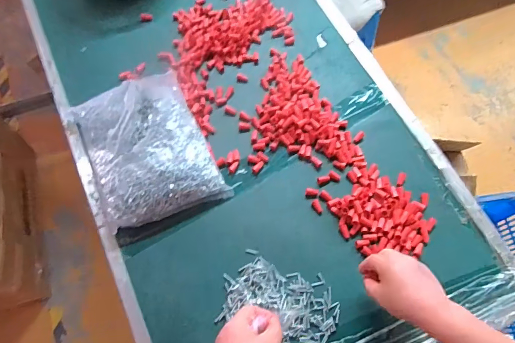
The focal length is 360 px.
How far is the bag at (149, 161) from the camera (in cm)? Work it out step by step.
Edges: (125, 80), (172, 215)
True size ~ 24.6 cm
Apparent size = sqrt((172 - 125)**2 + (215 - 80)**2) = 143 px
Depth = focal length * true size / apparent size = 360 * 24.6 / 143 = 61.9 cm
